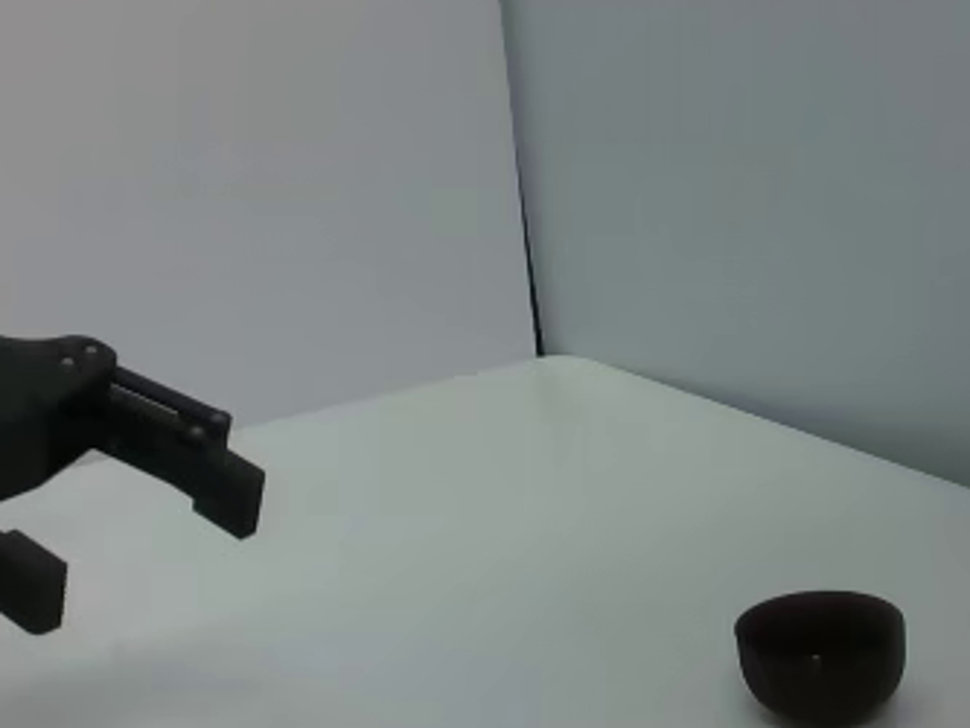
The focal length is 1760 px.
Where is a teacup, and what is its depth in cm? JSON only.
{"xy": [822, 653], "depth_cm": 53.0}
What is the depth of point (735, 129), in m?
0.812
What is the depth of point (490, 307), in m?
0.985
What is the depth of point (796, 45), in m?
0.760
